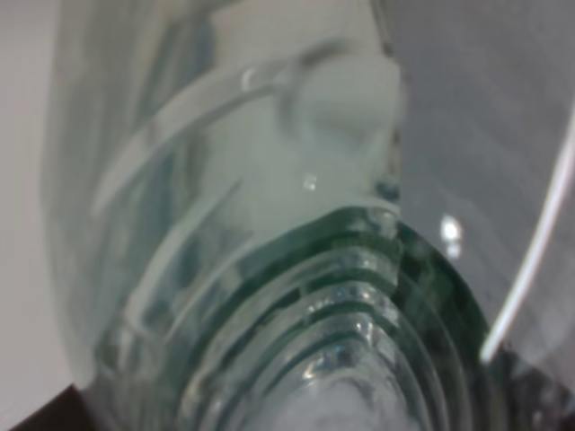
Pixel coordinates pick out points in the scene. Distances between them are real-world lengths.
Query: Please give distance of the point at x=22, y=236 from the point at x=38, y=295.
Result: I get 2.5 centimeters.
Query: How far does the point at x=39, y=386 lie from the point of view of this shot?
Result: I'd estimate 22.8 centimeters.
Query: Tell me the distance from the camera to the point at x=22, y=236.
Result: 20.6 centimeters or so.
